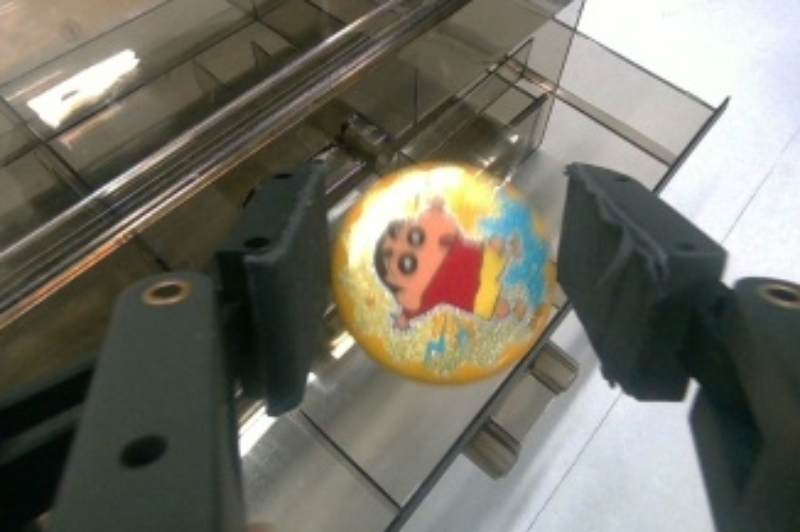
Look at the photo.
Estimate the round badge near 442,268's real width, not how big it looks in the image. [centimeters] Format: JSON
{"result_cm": 4.0}
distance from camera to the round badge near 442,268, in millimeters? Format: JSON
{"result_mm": 93}
